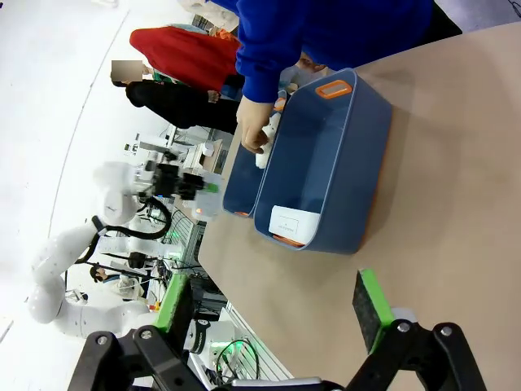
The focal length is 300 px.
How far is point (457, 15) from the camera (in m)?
1.10
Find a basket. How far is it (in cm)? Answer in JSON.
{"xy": [346, 155], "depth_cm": 37.4}
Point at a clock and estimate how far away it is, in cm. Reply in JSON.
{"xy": [294, 222], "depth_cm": 44.3}
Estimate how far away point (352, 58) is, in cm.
59.1
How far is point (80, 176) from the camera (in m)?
4.01
